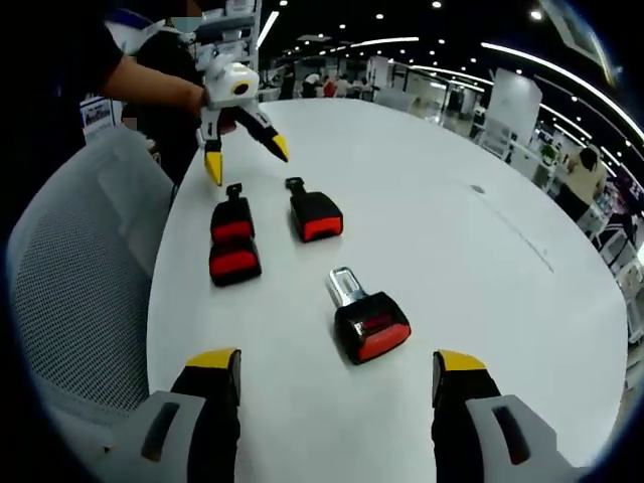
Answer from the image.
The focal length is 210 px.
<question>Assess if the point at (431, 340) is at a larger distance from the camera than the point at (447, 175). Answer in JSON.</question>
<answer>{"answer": false}</answer>
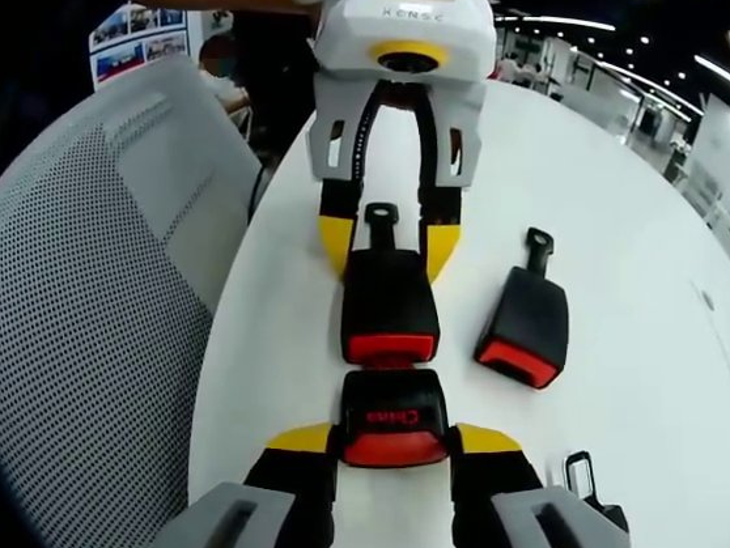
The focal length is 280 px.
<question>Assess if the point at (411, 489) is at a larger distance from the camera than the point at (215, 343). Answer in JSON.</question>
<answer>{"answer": false}</answer>
